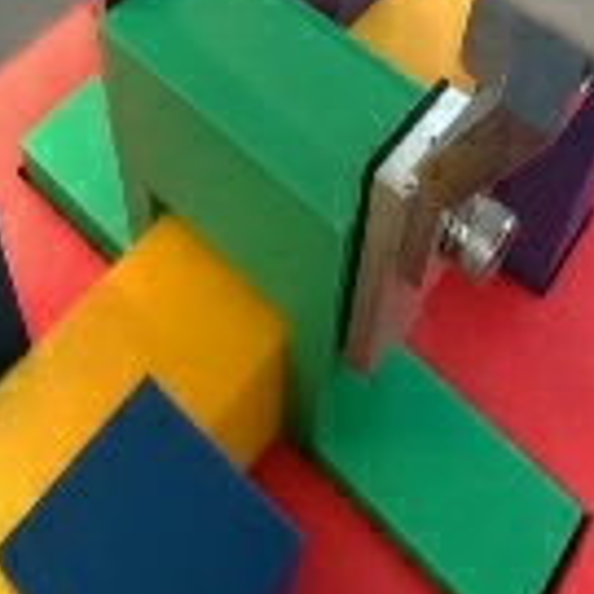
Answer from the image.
- What's the z-distance of the spot at pixel x=552, y=50 from the camera, in centimeters?
= 9.2
- Using depth, how far is the spot at pixel x=376, y=187 from the spot at pixel x=314, y=143, in centimeters?
= 1.7
- Which object has the greater depth, the spot at pixel x=530, y=72 or the spot at pixel x=314, y=239?
= spot at pixel x=314, y=239
- Report the depth value at the spot at pixel x=477, y=261. [centimeters]
= 11.5
- What distance separates the spot at pixel x=314, y=143 from the camera, in centimeters?
= 12.4
